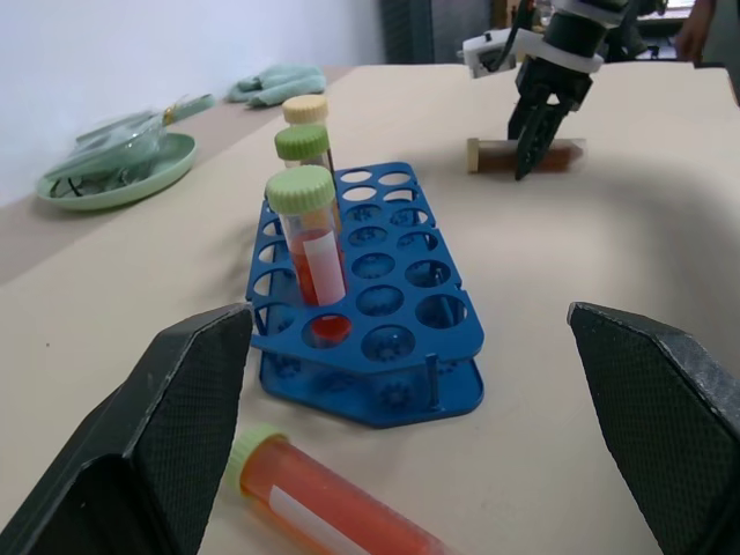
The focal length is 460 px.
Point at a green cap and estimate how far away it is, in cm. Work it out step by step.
Pixel: (302, 190)
Edges: (268, 196), (333, 183)
Size in the image = √((333 − 268)² + (196 − 183)²) = 66 px
Real size ≈ 3.3 cm
Depth = focal length × real size ÷ size in the image = 460 × 3.3 ÷ 66 = 23.0 cm
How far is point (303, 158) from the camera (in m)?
0.277
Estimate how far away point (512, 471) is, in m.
0.211
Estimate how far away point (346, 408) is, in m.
0.247
